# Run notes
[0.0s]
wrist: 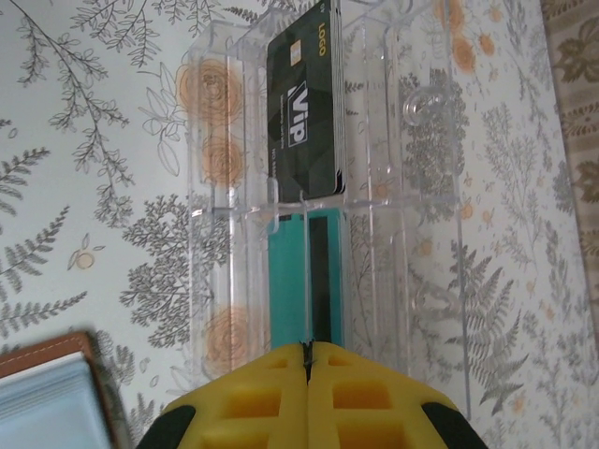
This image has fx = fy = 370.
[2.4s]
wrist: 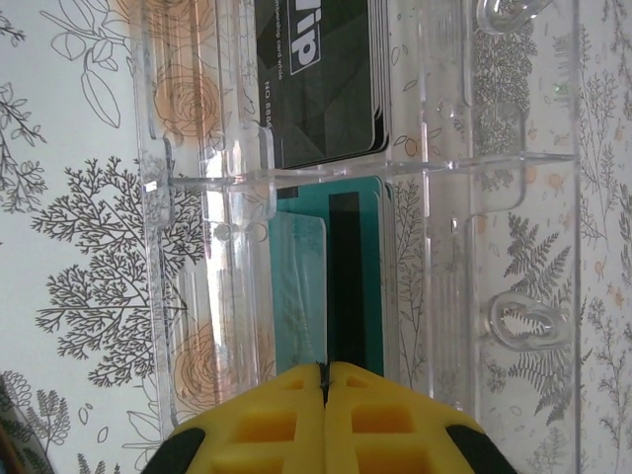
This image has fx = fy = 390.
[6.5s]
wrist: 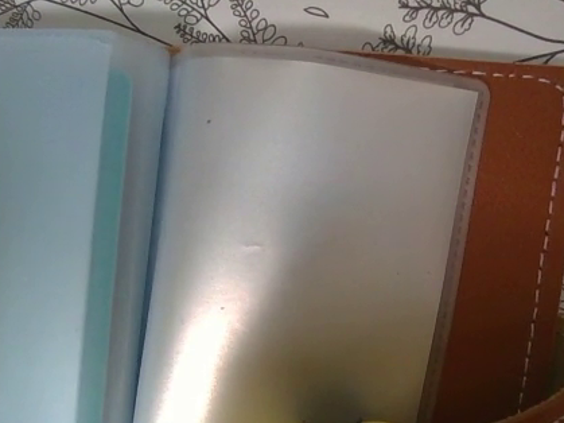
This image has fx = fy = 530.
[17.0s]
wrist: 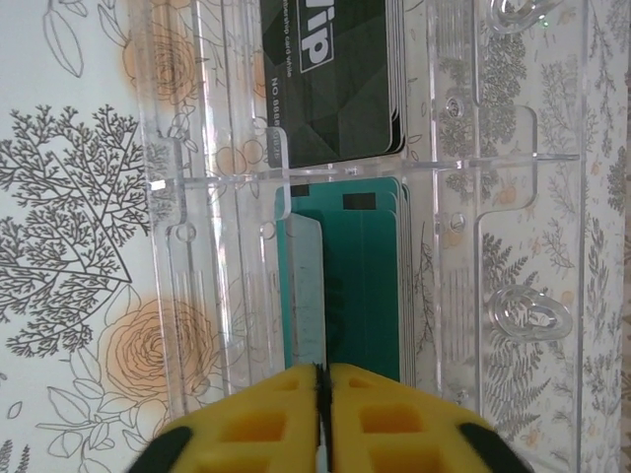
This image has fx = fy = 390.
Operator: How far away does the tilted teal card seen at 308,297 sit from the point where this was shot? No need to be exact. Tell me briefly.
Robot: 11 cm.
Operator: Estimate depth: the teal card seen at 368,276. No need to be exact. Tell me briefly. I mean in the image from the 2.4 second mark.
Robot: 10 cm or so.
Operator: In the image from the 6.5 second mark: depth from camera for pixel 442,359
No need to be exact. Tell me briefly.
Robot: Roughly 9 cm.
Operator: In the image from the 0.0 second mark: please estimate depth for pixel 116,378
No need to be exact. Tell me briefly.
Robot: About 18 cm.
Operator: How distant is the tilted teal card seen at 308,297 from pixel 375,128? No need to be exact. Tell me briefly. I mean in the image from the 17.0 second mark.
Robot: About 5 cm.
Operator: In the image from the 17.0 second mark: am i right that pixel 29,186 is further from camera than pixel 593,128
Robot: nope
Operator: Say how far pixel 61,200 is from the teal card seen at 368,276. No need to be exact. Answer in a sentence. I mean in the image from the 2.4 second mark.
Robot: I get 11 cm.
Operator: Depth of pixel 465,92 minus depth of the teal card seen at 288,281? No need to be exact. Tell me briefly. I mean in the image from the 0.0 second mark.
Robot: About 14 cm further away.
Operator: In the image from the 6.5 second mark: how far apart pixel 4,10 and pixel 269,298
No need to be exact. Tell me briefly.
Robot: Approximately 9 cm.
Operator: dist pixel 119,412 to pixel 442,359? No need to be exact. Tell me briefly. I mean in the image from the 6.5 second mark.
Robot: Around 6 cm.
